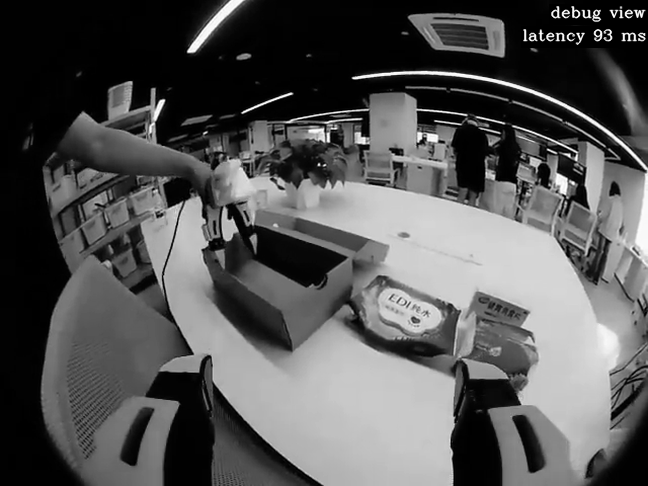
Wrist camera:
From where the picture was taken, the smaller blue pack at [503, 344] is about twenty centimetres away.
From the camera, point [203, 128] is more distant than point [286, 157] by three hundred eighty-seven centimetres.
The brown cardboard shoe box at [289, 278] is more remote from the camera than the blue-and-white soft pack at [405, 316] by fourteen centimetres.
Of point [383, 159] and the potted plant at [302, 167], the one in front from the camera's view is the potted plant at [302, 167].
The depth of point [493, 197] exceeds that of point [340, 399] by one hundred eighty-five centimetres.
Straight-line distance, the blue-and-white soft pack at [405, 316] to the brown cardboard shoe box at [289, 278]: twenty-six centimetres.
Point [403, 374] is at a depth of twenty-six centimetres.
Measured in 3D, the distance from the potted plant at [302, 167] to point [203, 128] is six hundred forty-two centimetres.
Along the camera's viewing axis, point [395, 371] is twenty-six centimetres out.
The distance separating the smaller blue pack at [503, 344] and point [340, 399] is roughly twenty-three centimetres.
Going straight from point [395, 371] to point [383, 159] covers three hundred forty-two centimetres.
